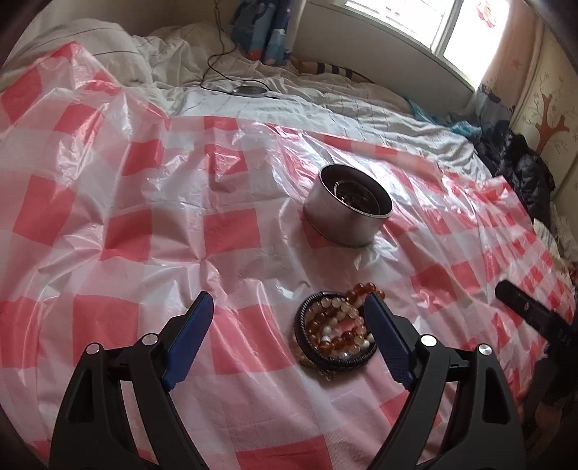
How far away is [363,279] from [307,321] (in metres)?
0.081

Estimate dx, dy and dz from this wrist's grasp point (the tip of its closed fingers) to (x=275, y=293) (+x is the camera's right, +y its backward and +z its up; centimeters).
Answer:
(-0.9, -5.0, -1.3)

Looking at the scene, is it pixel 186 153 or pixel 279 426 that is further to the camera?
pixel 186 153

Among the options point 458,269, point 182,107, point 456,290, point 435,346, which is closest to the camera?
point 435,346

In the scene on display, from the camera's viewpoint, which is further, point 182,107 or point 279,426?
point 182,107

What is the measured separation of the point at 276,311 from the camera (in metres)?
0.169

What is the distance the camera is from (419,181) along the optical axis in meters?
0.408

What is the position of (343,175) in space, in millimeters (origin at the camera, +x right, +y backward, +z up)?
(72, -274, 77)

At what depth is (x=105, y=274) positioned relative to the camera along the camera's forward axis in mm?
136

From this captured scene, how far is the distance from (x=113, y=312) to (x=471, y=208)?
61.3 cm

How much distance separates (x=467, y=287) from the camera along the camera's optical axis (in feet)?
0.793

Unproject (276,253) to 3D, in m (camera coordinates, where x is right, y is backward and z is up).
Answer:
(-0.009, -0.207, -0.016)

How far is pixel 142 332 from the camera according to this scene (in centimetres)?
11.9

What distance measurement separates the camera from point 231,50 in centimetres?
59.4

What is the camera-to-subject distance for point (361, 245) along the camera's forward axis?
246 mm

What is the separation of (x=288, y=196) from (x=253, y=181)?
0.045 metres

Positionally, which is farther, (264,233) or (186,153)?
(186,153)

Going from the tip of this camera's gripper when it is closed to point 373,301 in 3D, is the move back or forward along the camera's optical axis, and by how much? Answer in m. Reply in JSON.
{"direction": "back", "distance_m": 0.029}

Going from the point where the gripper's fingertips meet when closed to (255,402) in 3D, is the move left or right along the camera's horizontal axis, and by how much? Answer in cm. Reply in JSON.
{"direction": "left", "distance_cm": 1.9}

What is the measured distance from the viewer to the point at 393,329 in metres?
0.079

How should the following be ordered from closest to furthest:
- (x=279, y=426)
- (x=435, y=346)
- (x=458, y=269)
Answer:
(x=435, y=346) < (x=279, y=426) < (x=458, y=269)

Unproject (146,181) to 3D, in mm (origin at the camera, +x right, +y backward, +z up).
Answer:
(-150, -199, 57)

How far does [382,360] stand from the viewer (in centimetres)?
15.6

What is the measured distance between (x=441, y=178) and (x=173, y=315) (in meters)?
0.641

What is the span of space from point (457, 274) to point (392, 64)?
44.71 inches

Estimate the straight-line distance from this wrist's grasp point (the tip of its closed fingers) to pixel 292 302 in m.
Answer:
0.053

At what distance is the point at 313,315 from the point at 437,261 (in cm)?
18.7
